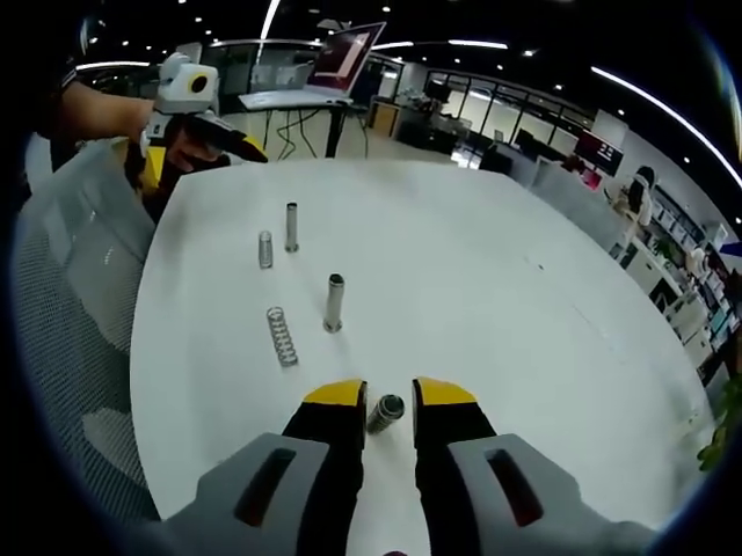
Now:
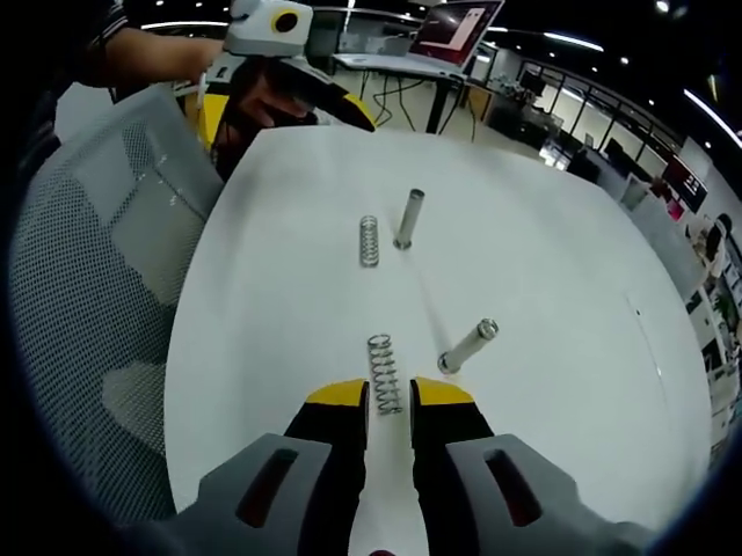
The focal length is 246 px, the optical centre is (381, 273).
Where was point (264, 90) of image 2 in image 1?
[184, 142]
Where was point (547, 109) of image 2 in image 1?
[455, 114]
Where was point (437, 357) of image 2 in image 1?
[323, 321]
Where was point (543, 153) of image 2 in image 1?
[454, 157]
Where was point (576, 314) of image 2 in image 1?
[460, 277]
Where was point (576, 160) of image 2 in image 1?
[487, 156]
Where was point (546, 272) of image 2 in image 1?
[425, 250]
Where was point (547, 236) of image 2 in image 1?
[429, 223]
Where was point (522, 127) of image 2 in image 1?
[431, 136]
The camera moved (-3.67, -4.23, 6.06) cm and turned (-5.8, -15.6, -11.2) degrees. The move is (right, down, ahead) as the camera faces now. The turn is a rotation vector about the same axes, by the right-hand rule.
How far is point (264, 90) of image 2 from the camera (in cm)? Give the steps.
Same point in image 1: (184, 142)
Lens distortion: too large to triangulate
Depth ≈ 18.1 cm
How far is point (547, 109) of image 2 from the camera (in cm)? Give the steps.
Same point in image 1: (455, 114)
Lens distortion: too large to triangulate
Depth ≈ 332.0 cm
